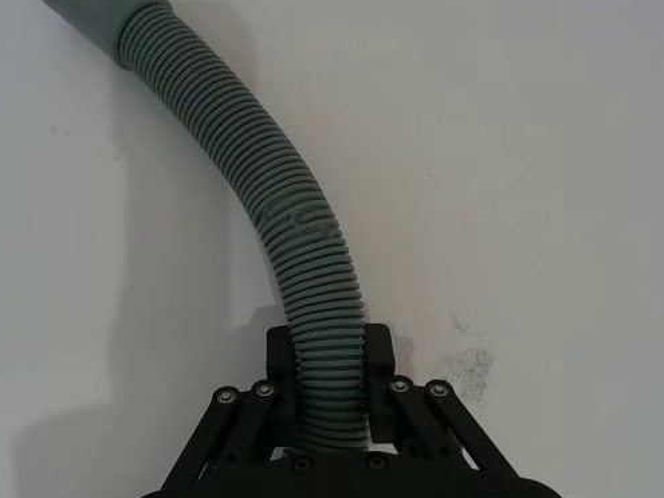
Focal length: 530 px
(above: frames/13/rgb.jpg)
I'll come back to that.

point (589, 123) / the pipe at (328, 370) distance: 11.9 cm
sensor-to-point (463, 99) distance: 17.7 cm
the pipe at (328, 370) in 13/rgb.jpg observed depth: 15.8 cm
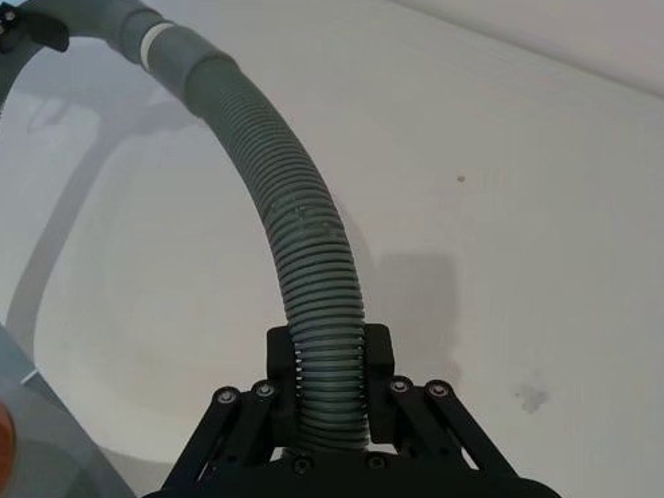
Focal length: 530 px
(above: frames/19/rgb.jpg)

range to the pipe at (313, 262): 16.6 cm
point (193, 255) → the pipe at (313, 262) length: 23.8 cm
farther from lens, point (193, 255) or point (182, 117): point (182, 117)
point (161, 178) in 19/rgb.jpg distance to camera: 42.9 cm
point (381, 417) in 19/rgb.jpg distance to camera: 15.3 cm
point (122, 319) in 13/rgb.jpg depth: 16.4 cm
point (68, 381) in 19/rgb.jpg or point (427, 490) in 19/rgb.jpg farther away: point (68, 381) in 19/rgb.jpg
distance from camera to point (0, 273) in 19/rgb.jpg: 39.7 cm
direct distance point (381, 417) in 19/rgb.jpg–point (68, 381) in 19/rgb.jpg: 26.1 cm
